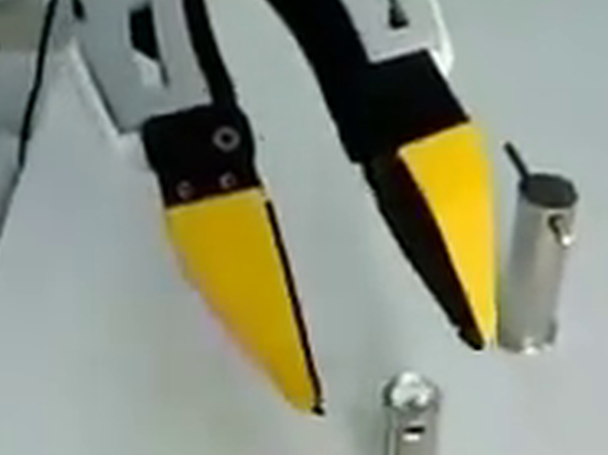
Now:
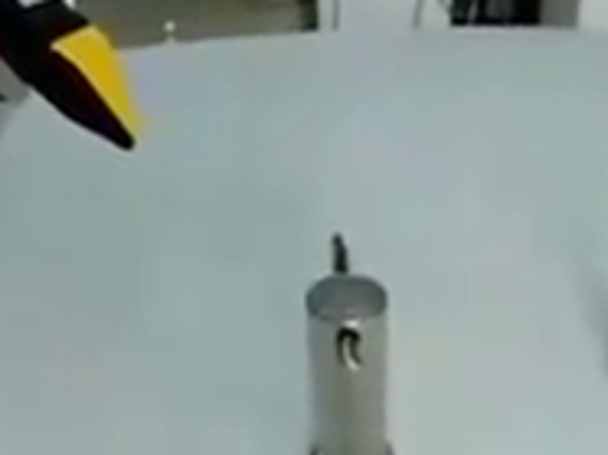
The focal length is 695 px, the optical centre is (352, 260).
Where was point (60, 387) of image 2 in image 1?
hidden
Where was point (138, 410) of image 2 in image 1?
[324, 311]
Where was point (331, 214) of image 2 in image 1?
hidden
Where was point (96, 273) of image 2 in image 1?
hidden
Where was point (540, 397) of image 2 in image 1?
out of view
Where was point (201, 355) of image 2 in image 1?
[361, 258]
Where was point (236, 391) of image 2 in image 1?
[405, 284]
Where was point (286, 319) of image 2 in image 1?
hidden
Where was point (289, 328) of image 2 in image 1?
hidden
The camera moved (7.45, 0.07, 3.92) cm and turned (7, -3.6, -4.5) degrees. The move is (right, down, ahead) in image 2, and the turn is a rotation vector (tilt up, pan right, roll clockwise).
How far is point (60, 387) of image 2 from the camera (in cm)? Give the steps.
Match in image 1: hidden, so can't triangulate
Depth by eye ≈ 22.8 cm
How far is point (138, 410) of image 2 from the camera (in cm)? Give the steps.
Match in image 1: (324, 311)
Lens distortion: too large to triangulate
Depth by eye ≈ 22.0 cm
